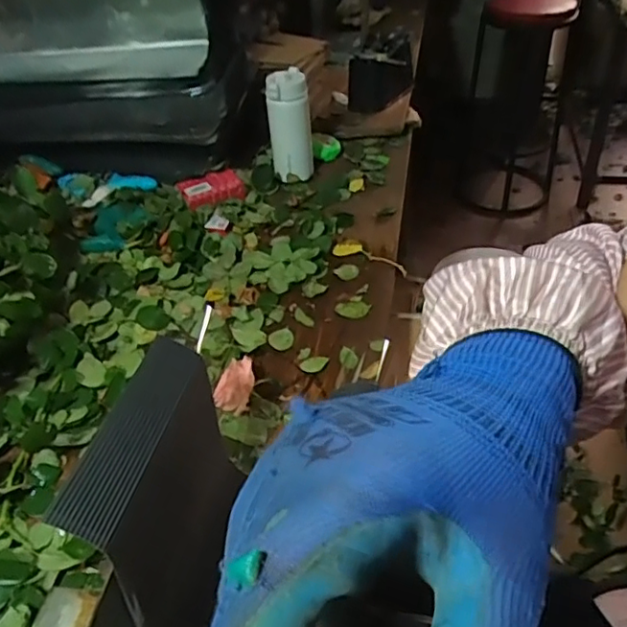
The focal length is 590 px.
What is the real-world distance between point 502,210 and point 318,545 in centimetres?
236.9

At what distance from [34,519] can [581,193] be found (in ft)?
7.67

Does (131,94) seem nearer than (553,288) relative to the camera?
No

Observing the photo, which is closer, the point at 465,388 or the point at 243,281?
the point at 465,388

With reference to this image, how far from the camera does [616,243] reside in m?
0.35

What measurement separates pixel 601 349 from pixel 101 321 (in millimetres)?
703

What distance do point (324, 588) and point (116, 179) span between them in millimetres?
1115

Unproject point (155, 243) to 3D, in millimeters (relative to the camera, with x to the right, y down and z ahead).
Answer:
(-251, -112, 944)

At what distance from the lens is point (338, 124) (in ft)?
3.91

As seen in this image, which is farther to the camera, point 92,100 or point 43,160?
point 43,160

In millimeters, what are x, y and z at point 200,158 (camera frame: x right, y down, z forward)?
(-201, -276, 1055)

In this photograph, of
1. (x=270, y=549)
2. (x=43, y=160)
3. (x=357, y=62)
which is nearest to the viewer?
(x=270, y=549)

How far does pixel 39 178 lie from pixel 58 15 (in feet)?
0.96

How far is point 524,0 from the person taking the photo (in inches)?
78.75

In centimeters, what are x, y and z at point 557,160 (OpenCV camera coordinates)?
(101.8, -63.8, 247.2)

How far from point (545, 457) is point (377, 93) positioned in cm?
120.5

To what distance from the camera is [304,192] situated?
41.47 inches

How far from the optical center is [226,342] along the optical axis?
794 mm

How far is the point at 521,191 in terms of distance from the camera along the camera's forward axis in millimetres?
2396

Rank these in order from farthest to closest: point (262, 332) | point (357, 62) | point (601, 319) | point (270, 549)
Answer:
point (357, 62) > point (262, 332) > point (601, 319) > point (270, 549)

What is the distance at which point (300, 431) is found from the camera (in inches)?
7.56

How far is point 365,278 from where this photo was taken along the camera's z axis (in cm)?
88.2

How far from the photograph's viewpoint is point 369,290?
2.847ft
